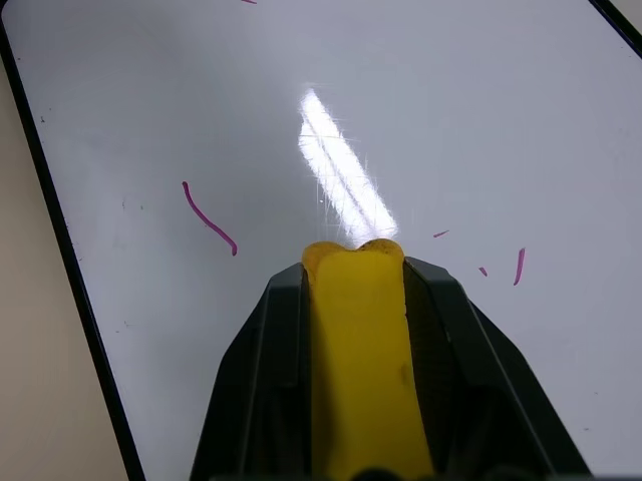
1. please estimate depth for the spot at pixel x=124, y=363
123 millimetres.
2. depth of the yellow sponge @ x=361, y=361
85 millimetres.
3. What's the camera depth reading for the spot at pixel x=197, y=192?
137 millimetres.
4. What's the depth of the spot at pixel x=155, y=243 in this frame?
133 millimetres.
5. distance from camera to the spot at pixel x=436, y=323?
73 millimetres.
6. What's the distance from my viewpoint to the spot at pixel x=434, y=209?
134 millimetres.
